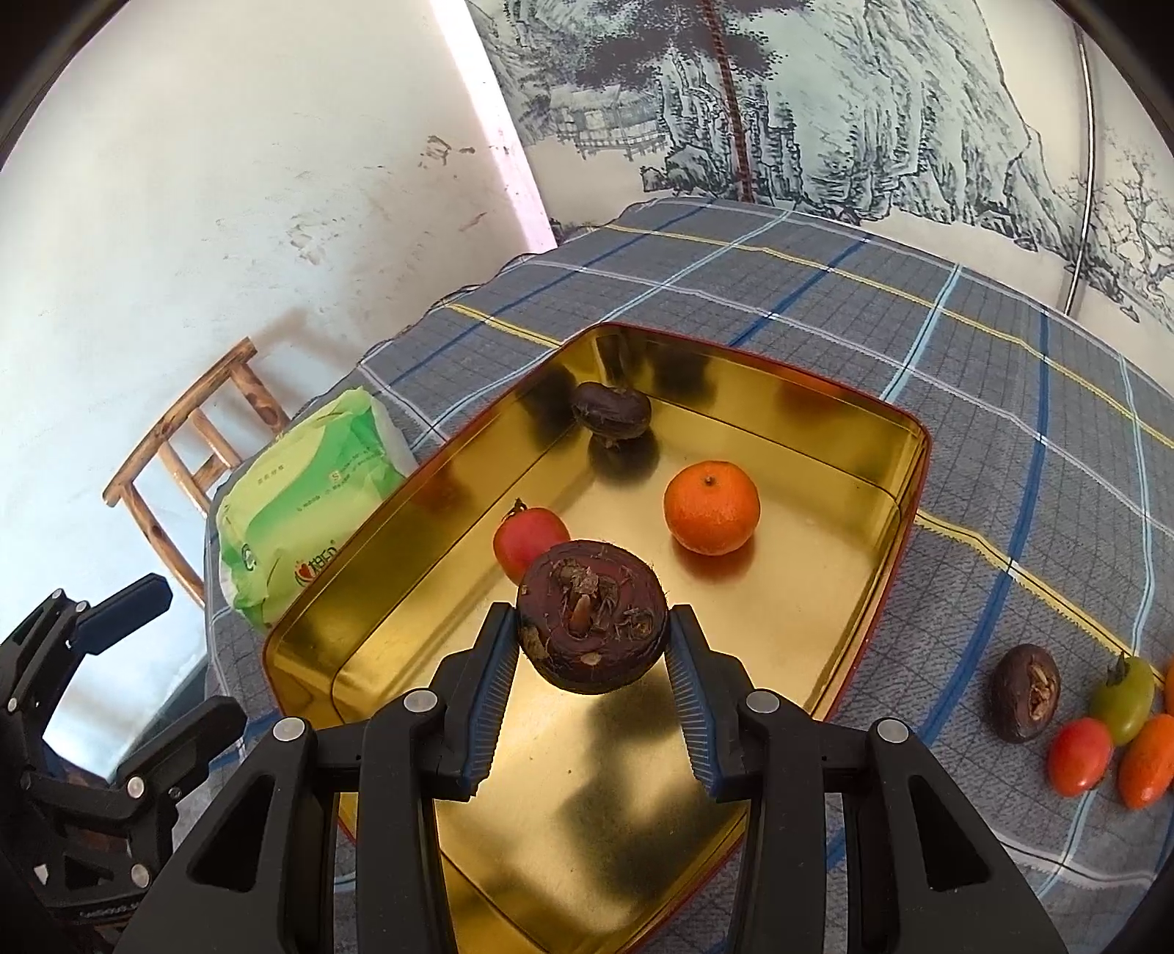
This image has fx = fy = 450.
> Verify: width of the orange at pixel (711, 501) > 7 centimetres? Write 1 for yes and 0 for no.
0
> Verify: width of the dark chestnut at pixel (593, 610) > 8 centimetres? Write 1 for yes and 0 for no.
0
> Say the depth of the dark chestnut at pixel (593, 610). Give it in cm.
It's roughly 11 centimetres from the lens.
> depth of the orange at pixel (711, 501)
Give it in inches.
7 inches from the camera.
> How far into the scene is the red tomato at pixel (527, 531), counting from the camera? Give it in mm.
I'd say 177 millimetres.
